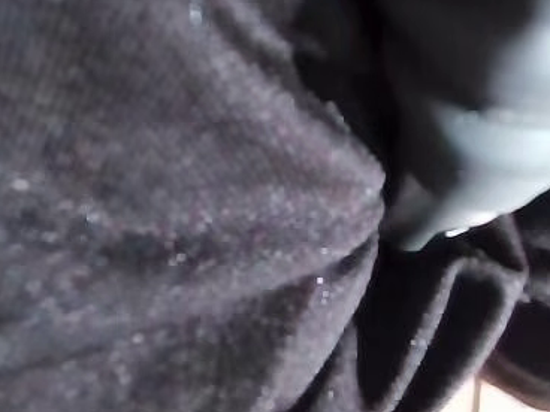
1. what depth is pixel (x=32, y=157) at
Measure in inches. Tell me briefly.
2.5 inches from the camera.
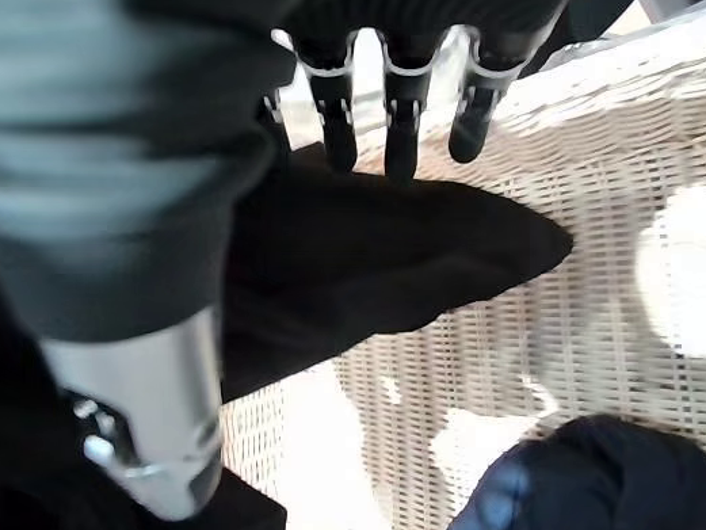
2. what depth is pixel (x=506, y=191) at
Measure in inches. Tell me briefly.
11.7 inches from the camera.
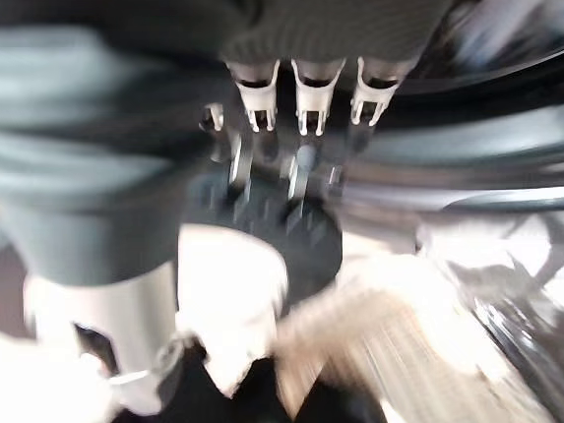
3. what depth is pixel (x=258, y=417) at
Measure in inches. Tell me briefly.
5.9 inches from the camera.
